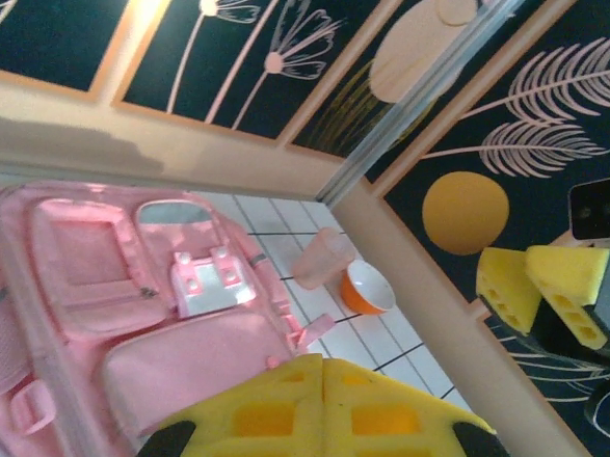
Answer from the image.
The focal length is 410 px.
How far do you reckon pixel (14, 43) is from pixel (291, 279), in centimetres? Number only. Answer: 49.1
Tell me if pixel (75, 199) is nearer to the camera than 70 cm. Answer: yep
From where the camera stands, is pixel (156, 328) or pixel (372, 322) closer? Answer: pixel (156, 328)
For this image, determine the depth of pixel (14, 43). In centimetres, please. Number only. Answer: 43.3
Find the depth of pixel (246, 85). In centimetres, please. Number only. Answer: 64.9
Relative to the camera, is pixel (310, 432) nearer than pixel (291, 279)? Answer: yep
